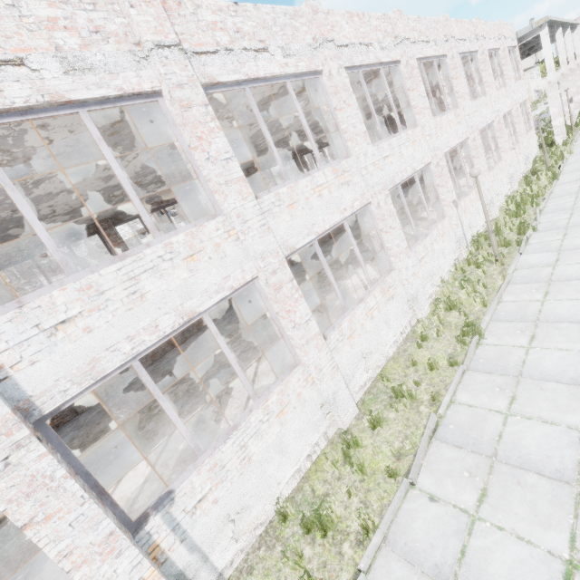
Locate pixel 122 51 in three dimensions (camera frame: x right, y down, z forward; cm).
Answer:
(-258, -368, 447)

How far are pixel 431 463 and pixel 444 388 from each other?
1854mm

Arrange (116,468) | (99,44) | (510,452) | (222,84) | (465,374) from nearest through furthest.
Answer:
(99,44)
(510,452)
(222,84)
(465,374)
(116,468)

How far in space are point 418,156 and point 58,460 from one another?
11948 mm

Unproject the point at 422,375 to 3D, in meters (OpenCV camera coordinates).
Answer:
(3.25, 2.10, 7.11)

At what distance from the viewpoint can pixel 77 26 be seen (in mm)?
4125

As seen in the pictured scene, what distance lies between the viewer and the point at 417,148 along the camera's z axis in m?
10.1

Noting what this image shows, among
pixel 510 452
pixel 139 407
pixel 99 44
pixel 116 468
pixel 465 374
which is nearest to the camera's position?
pixel 99 44

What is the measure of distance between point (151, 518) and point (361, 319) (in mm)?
5756

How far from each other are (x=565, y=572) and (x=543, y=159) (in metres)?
24.5

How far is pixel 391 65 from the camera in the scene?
963 centimetres

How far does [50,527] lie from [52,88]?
18.3 feet

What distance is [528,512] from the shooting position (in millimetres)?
3980

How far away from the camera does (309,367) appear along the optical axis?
6301 millimetres

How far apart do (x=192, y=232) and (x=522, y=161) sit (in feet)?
75.3

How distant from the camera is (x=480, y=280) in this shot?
386 inches

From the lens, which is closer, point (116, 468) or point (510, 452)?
point (510, 452)

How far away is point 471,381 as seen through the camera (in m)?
6.33

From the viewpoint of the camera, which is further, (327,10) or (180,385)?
(180,385)

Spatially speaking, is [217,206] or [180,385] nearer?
[217,206]

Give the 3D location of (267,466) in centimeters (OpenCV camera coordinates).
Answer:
(-43, 339, 557)

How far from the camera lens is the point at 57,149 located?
18.6ft

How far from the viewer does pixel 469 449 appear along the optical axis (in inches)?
199
